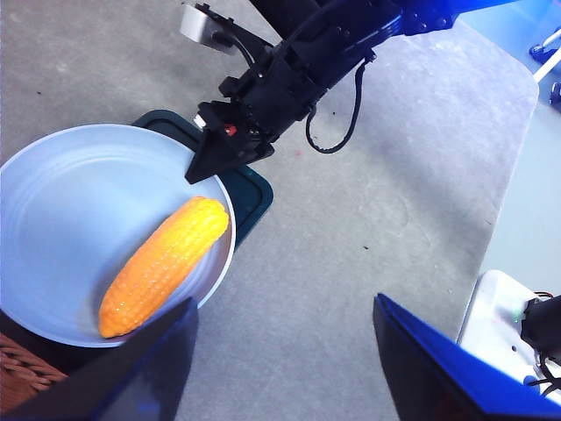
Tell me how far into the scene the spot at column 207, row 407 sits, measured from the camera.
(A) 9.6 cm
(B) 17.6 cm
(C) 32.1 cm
C
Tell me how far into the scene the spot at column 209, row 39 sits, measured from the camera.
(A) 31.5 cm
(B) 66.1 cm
A
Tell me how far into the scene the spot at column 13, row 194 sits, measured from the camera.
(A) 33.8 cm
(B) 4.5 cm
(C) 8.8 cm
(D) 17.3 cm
A
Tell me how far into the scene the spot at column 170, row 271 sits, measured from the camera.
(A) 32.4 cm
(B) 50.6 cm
A
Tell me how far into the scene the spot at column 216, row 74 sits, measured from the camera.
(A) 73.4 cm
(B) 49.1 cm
B
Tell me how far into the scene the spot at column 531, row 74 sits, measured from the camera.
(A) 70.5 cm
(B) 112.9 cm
A
